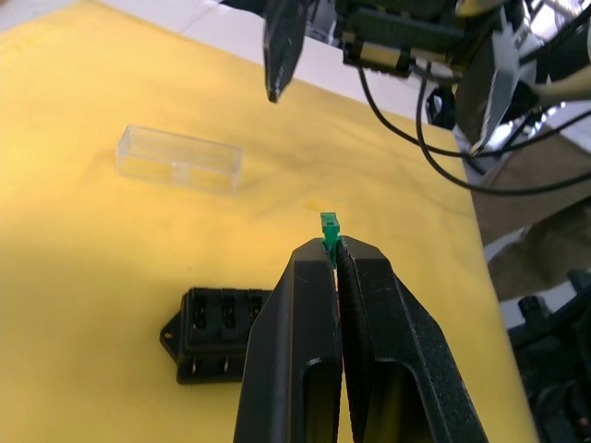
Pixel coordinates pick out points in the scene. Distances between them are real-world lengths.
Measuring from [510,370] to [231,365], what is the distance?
21.2cm

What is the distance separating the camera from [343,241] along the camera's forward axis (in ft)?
0.297

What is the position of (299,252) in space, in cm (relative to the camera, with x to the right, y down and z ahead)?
(0.1, 0.7, 8.4)

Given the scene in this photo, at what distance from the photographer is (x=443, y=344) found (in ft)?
0.206

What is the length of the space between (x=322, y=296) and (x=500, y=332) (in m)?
0.285

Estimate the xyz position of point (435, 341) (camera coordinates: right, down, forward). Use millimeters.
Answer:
(25, 21, 63)

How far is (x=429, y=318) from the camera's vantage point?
66 mm

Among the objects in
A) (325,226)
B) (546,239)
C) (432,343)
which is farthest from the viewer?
(546,239)

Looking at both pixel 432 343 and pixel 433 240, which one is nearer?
pixel 432 343

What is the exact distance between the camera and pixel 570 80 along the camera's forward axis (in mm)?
305

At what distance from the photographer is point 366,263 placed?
7.6 centimetres

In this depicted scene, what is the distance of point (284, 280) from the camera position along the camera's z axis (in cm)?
7.5

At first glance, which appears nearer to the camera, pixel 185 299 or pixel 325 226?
pixel 325 226

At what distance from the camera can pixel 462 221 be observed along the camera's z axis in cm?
37.5

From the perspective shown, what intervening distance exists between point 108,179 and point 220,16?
0.490m

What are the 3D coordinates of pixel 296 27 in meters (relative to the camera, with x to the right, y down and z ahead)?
(0.001, -0.080, 0.150)

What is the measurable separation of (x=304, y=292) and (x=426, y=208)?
13.00 inches

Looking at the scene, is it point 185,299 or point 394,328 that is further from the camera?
point 185,299

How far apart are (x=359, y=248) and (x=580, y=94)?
13.51 inches

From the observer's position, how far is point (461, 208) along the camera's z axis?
0.390 m

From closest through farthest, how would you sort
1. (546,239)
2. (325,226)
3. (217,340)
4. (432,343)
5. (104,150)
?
1. (432,343)
2. (325,226)
3. (217,340)
4. (104,150)
5. (546,239)

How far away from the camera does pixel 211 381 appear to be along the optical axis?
7.52 inches

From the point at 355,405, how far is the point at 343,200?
280mm
